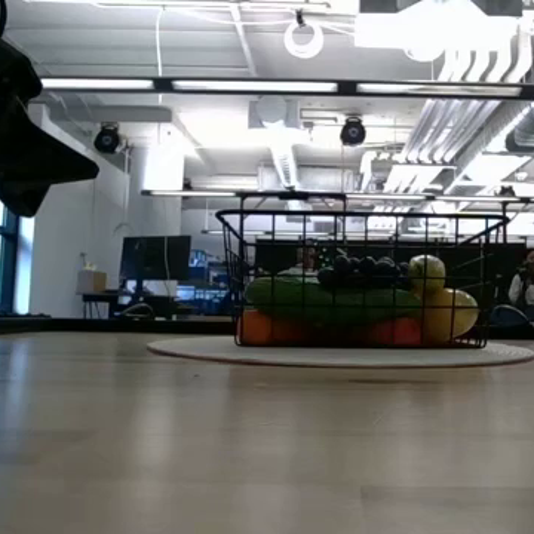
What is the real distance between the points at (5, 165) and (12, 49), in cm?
10.5
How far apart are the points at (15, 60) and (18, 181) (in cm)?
9.9
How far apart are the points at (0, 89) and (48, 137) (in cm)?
6.7
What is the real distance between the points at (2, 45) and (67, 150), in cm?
10.3
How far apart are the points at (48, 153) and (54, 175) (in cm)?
1.8
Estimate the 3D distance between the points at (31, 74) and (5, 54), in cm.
3.0
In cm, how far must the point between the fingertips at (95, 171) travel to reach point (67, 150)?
2.6
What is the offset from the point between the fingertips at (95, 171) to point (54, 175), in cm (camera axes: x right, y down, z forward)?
-2.8, 0.6, -1.2
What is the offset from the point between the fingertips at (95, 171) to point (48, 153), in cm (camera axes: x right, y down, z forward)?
-3.0, -1.1, -1.8
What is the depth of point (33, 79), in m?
0.43
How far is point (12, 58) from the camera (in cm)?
39.6
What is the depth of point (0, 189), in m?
0.44
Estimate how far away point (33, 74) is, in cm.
42.9
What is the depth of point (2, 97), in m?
0.41
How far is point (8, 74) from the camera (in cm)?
40.3
